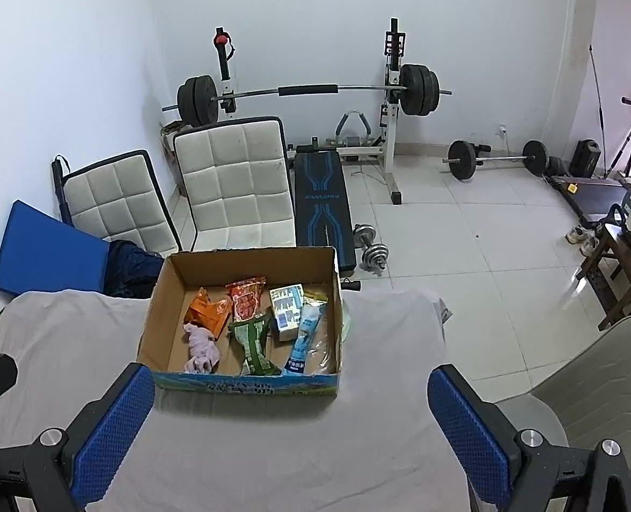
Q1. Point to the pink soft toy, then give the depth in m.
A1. [202, 350], 0.593 m

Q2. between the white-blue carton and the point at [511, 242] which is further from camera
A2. The point at [511, 242].

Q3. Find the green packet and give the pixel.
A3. [252, 342]

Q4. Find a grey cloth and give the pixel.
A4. [271, 471]

